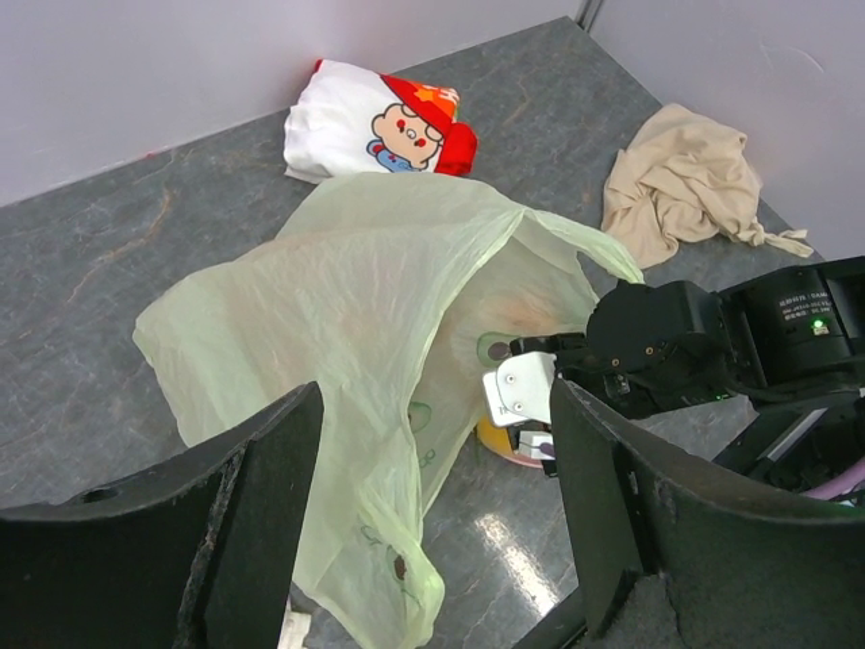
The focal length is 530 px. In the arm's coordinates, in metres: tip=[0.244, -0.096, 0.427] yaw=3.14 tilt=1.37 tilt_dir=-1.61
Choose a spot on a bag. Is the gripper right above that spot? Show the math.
Bag: at (385, 296)
Going straight down, the gripper lands at: (394, 507)
Gap right in the picture ≈ -0.011 m
Gap up in the picture ≈ 0.153 m
Picture right, in the arm's axes = (cos(yaw), sin(yaw)) = (cos(3.14), sin(3.14)) = (-1.000, 0.002)
Picture up, in the arm's axes = (-sin(yaw), cos(yaw)) = (-0.002, -1.000)
Move = gap right * picture right + gap up * picture up = -0.011 * (-1.000, 0.002) + 0.153 * (-0.002, -1.000) = (0.011, -0.153) m
Goal = tip + move = (0.244, -0.096) + (0.011, -0.153) = (0.255, -0.249) m
Length of the move = sqrt(0.011^2 + (-0.153)^2) = 0.153 m
Lined up (within 0.02 m)? 0.153 >= 0.02, so no
